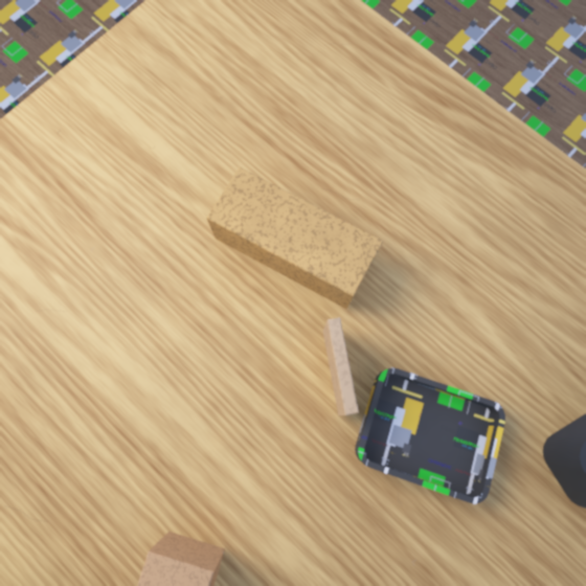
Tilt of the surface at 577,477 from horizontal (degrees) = 90°
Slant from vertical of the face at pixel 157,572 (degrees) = 90°
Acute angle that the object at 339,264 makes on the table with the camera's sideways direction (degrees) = 29°
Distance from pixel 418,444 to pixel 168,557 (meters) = 0.192 meters
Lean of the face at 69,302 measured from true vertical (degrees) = 90°
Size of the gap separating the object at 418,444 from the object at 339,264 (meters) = 0.057 meters
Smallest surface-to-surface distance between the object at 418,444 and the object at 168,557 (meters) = 0.117 meters
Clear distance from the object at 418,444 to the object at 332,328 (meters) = 0.011 meters
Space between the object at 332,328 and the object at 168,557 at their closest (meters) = 0.127 meters
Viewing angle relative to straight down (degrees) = 14°
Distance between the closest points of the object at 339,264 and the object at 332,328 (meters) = 0.020 meters
